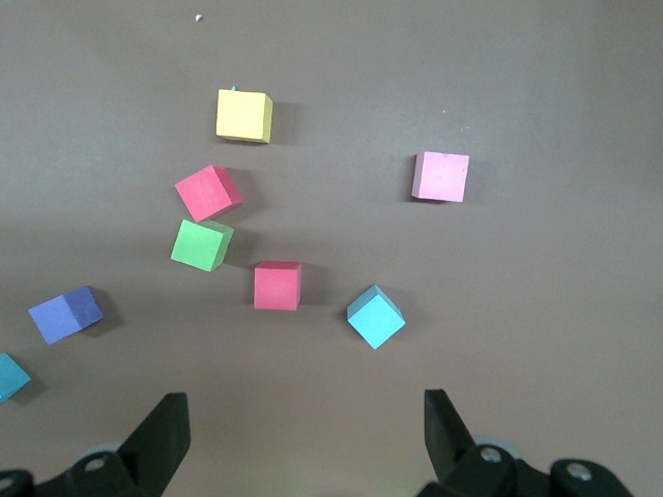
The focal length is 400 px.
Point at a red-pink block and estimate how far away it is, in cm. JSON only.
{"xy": [208, 192], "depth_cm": 54.5}
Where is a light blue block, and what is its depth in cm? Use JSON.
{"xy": [374, 315], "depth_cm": 56.2}
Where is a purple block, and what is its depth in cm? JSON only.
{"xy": [73, 311], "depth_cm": 57.8}
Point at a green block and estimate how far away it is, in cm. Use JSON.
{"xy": [201, 243], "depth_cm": 55.6}
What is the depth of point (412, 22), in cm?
55.6
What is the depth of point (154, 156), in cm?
59.9
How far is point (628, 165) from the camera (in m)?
0.575
